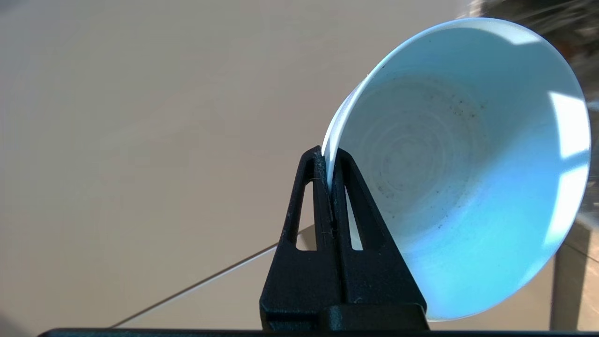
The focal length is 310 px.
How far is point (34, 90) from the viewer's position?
192 millimetres

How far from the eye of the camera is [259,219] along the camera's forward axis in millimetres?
288

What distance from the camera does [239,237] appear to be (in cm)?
28.8

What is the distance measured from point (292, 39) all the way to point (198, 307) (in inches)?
10.57

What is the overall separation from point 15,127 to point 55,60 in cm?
5.4

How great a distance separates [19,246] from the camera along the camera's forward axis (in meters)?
0.231

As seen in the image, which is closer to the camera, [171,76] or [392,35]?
[171,76]

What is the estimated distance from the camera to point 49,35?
0.183 m

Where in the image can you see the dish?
[468, 177]

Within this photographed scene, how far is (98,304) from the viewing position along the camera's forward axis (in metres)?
0.273

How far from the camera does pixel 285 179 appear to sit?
279mm

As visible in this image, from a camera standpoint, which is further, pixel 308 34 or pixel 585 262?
pixel 585 262

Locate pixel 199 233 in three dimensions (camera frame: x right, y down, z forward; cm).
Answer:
(-9.1, 5.5, 27.4)

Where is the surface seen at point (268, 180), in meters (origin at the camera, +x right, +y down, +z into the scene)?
(-0.029, 0.007, 0.274)

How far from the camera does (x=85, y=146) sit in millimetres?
215

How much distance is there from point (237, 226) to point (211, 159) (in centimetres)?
7.1

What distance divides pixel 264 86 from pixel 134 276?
205mm

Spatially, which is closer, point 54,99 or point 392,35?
point 54,99
